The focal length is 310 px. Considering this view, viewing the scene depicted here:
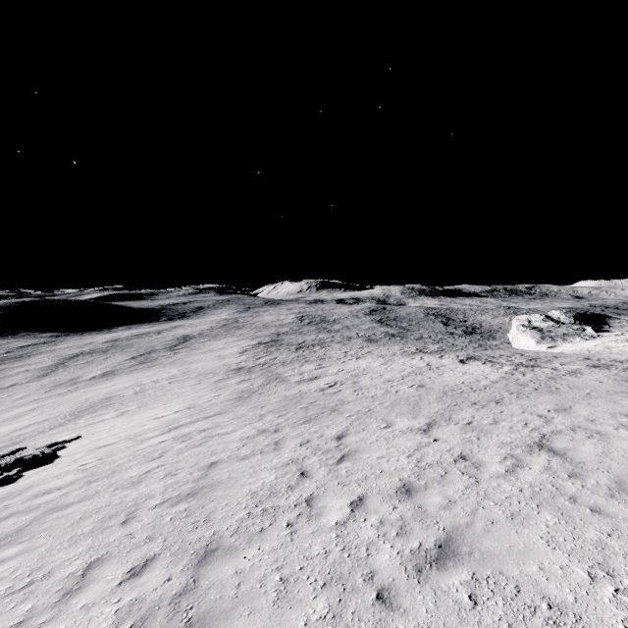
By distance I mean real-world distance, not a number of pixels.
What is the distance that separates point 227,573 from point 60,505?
21.2 feet

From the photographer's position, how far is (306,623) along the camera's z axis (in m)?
3.99

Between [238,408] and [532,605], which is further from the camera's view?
[238,408]

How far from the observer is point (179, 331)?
75375 millimetres

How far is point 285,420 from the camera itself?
13484mm

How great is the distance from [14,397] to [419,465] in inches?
1952

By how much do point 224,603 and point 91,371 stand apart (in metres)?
52.3

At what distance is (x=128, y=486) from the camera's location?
894 cm

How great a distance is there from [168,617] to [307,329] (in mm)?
63677

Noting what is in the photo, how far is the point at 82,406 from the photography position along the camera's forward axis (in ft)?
94.8

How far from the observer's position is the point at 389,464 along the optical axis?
8.12m

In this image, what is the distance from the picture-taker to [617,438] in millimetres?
8219

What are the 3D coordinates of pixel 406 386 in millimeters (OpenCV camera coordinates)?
(5343, 4156, 18094)

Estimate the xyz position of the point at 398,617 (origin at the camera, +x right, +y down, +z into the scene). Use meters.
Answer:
(1.06, 3.78, 3.91)

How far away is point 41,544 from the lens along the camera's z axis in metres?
6.70

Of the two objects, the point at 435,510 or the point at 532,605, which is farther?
the point at 435,510

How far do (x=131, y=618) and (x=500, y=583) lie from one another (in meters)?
5.10

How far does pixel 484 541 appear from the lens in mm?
5016

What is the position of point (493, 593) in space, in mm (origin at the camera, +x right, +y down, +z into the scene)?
(2324, 3622, 4074)

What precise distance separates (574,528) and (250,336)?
60.6 m

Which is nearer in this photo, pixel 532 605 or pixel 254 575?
pixel 532 605

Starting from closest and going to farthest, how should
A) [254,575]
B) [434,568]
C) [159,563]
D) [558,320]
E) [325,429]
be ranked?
[434,568], [254,575], [159,563], [325,429], [558,320]

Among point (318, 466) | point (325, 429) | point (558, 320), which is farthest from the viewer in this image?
point (558, 320)
